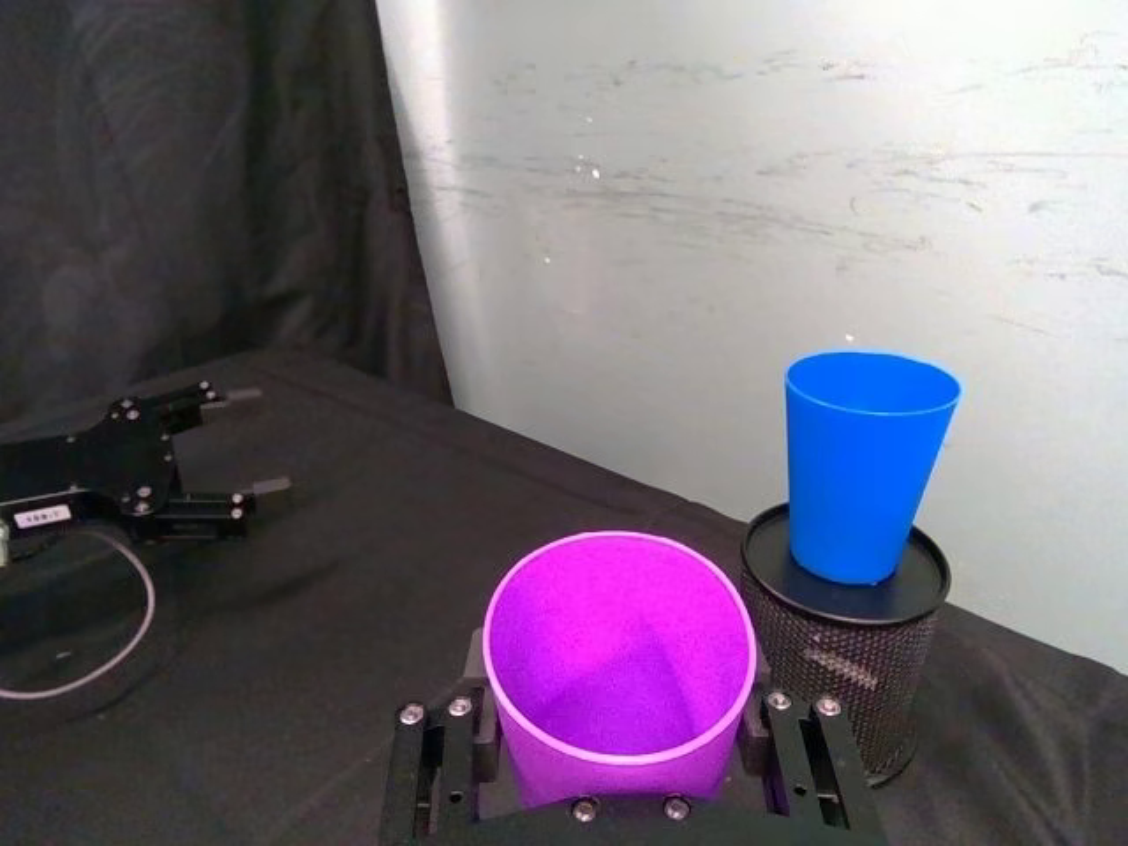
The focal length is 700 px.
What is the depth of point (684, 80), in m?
0.71
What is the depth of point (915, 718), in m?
0.33
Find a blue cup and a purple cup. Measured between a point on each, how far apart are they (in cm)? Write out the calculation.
Blue cup: at (868, 503), depth ≈ 25.9 cm
Purple cup: at (621, 642), depth ≈ 16.8 cm
Offset in the image plane ≈ 10.3 cm
Depth offset = 25.9 - 16.8 = 9.1 cm
Distance = √(offset in the image plane² + depth offset²) = √(10.3² + 9.1²) = 13.7 cm
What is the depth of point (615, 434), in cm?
96.8
